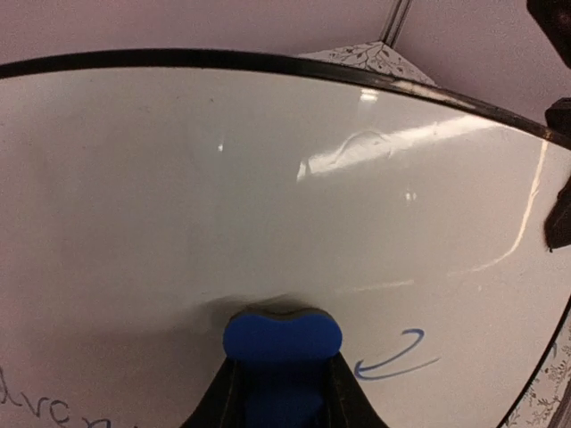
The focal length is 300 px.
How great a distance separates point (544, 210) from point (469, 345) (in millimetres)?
67

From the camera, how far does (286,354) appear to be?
0.083 m

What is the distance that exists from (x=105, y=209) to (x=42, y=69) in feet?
0.172

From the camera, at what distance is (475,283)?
0.328ft

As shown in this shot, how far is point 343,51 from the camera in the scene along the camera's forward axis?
541 mm

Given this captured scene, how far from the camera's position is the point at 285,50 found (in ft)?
1.645

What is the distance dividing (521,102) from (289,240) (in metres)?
0.619

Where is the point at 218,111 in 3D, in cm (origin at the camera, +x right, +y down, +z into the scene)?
(-1.8, -2.7, 7.9)

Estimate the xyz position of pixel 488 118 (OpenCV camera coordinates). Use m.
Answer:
(0.071, -0.032, 0.086)

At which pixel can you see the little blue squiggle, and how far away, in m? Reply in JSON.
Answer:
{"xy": [397, 357], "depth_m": 0.104}

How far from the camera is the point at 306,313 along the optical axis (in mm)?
87

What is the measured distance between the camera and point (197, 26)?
0.367 meters

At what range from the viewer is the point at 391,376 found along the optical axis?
0.106 m

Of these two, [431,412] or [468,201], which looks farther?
[431,412]

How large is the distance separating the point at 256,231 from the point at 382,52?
635 millimetres

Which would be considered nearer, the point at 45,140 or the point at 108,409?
the point at 45,140

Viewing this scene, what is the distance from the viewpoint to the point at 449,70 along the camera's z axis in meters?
0.556

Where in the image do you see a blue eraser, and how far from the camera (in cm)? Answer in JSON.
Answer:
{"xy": [282, 337], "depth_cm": 8.4}
